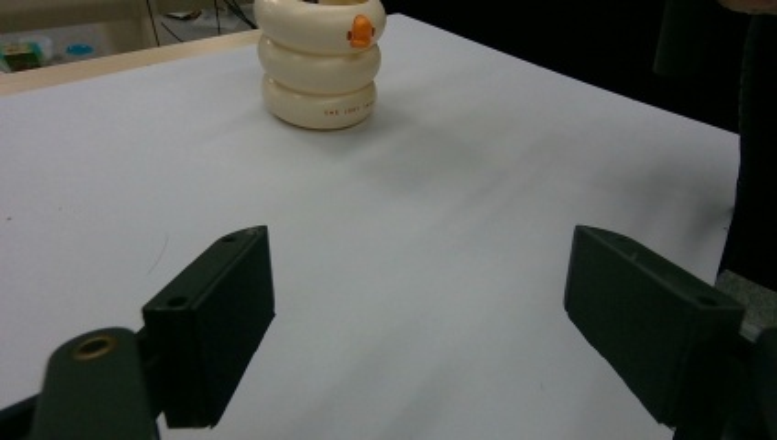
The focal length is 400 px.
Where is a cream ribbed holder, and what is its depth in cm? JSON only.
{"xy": [319, 50], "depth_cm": 29.3}
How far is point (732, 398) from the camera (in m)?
0.066
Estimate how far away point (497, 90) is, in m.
0.455
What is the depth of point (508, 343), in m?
0.212
